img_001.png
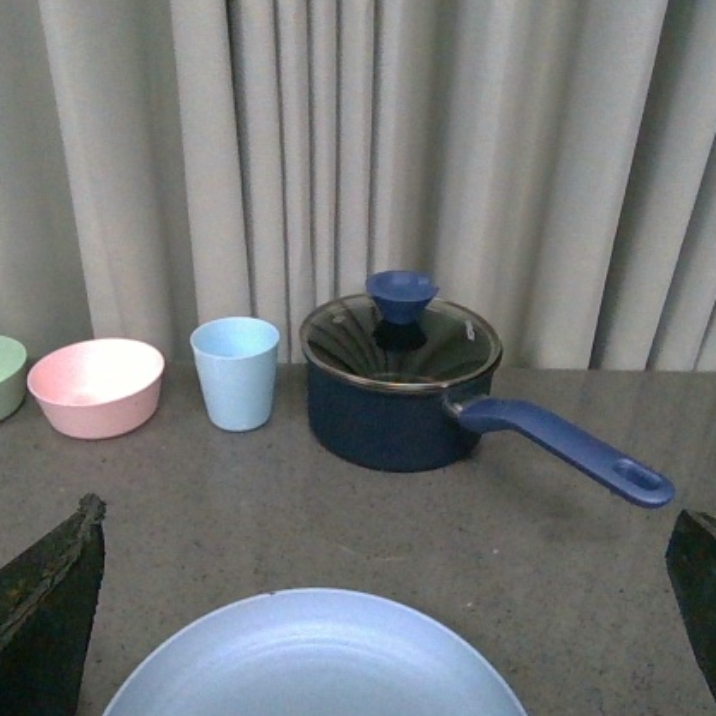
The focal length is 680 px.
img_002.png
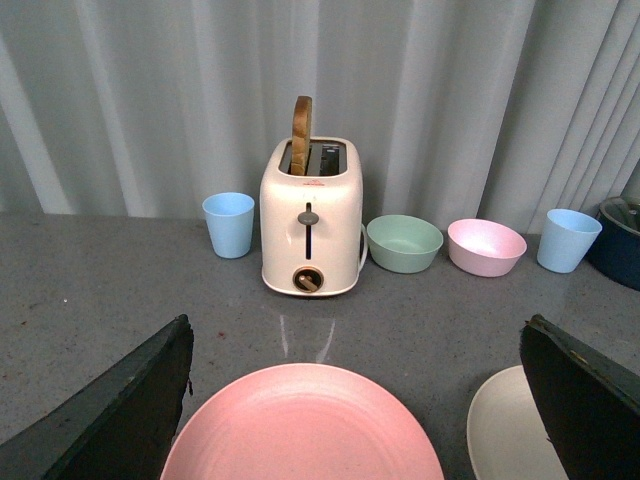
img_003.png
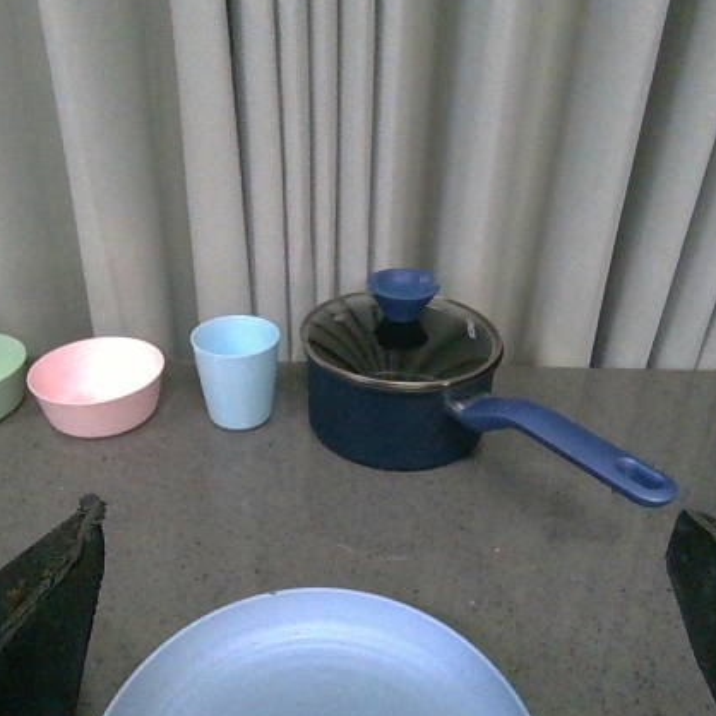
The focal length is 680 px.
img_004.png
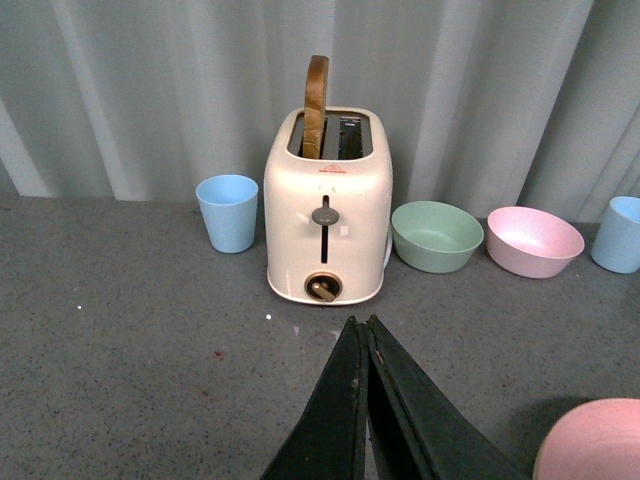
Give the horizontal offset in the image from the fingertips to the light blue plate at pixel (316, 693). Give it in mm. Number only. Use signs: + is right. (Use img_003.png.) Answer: -13
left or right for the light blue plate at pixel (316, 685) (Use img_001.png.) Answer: left
